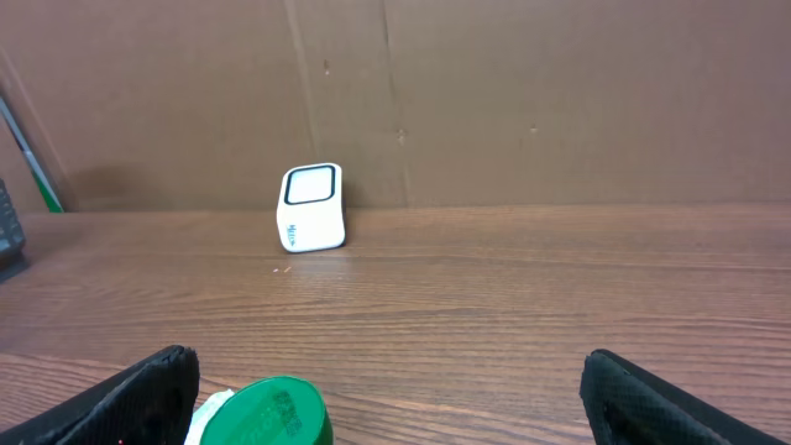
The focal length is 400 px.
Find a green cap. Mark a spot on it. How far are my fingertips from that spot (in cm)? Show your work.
Where the fingertips would meet: at (391, 368), depth ≈ 9.5 cm
Green cap: at (273, 414), depth ≈ 21.6 cm
Forward = object depth - fingertip depth = 21.6 - 9.5 = 12.1 cm
Right of the fingertips ≈ -6.4 cm
Down from the fingertips ≈ 7.0 cm
Straight-line distance = √(forward² + right² + down²) = √(12.1² + (-6.4)² + 7.0²) = 15.4 cm
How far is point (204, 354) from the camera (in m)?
0.390
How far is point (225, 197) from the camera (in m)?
0.759
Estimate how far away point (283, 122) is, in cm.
65.4
